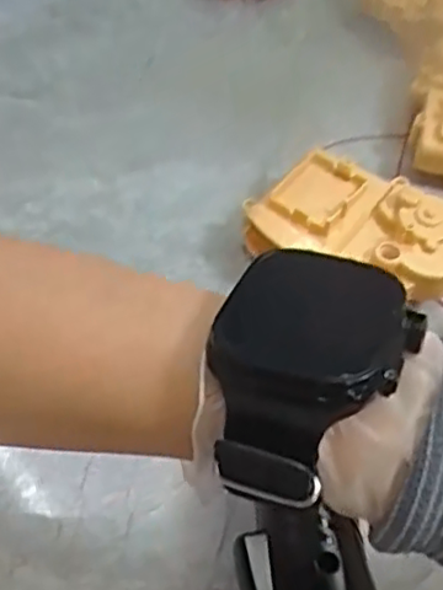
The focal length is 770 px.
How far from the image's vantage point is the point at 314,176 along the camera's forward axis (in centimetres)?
39.3

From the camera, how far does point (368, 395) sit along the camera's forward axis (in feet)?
0.555

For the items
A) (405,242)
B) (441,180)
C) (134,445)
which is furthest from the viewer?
(441,180)

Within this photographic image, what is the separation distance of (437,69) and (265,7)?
140mm

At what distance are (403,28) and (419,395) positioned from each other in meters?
0.366

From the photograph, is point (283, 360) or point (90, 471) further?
point (90, 471)

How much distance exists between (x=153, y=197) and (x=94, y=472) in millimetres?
166

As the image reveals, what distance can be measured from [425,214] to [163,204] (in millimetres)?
143

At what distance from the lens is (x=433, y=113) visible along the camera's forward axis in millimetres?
423

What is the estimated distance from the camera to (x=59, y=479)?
319mm

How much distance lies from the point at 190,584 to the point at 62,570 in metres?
0.051

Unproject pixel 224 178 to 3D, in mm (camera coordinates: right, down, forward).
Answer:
(2, -65, 440)

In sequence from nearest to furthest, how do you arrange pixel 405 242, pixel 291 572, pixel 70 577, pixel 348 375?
1. pixel 348 375
2. pixel 291 572
3. pixel 70 577
4. pixel 405 242

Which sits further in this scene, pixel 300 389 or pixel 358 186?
pixel 358 186

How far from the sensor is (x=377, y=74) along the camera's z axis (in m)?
0.491

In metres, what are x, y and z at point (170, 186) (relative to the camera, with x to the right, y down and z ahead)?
(-0.028, -0.059, 0.427)

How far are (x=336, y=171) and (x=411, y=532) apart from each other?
0.800 feet

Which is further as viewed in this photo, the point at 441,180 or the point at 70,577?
the point at 441,180

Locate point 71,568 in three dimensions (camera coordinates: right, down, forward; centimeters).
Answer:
(-5.9, 10.8, 30.0)

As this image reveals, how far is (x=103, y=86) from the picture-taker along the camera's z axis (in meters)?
0.477

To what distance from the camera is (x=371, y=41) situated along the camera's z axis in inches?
19.48

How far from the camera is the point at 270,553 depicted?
0.266 m

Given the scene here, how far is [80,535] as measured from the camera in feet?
1.010
